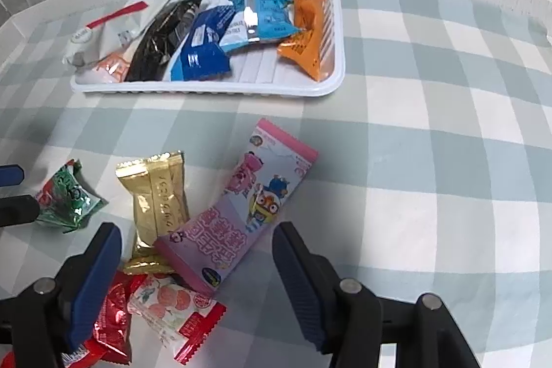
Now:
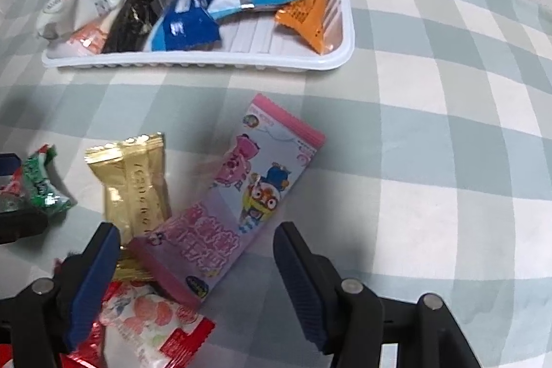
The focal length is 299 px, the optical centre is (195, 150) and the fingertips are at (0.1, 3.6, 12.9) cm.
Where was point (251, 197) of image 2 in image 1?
[256, 202]
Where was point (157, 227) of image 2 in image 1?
[178, 228]
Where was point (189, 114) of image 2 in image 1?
[204, 136]
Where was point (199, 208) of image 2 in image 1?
[213, 211]
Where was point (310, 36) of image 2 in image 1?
[308, 66]
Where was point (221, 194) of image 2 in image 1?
[231, 201]
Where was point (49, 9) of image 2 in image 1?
[76, 39]
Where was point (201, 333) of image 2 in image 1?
[214, 316]
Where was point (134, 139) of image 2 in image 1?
[158, 156]
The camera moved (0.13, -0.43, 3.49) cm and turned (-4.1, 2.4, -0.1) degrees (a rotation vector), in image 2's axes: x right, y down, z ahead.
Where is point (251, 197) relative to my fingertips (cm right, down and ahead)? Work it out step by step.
Match in image 1: (256, 202)
Lens distortion: too large to triangulate
Depth by eye: about 15.2 cm
Right of the camera = (x - centre x) * depth / focal length = (251 - 195) * 15.2 / 299 = 2.8 cm
Down from the camera = (y - centre y) * depth / focal length = (197 - 150) * 15.2 / 299 = 2.4 cm
Offset = (right, down, depth) - fingertips = (2.8, 2.4, 15.2) - (0.1, 3.6, 12.9) = (2.7, -1.2, 2.3) cm
Would the fingertips close on that exact spot? no
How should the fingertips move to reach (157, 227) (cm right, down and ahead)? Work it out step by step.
Match in image 1: (178, 228)
Lens distortion: small
Without the rotation = (178, 228) rotated by (4.1, -2.4, 0.1) degrees = (166, 206)
Disparity in y = 206 - 227 = -21 px
Pixels from centre = 206 - 150 = 56 px
Depth = (focal length * move down - pixels from centre * move ahead) / disparity = (299 * (-0.43) - 56 * 3.49) / (-21) = (-128.57 - 195.44) / (-21) = -324.01 / (-21) = 15.4 cm
Right of the camera = (x - centre x) * depth / focal length = (157 - 195) * 15.4 / 299 = -2.0 cm
Down from the camera = (y - centre y) * depth / focal length = (227 - 150) * 15.4 / 299 = 4.0 cm
Offset = (right, down, depth) - fingertips = (-2.0, 4.0, 15.4) - (0.1, 3.6, 12.9) = (-2.1, 0.4, 2.5) cm
Would the fingertips close on that exact spot? no
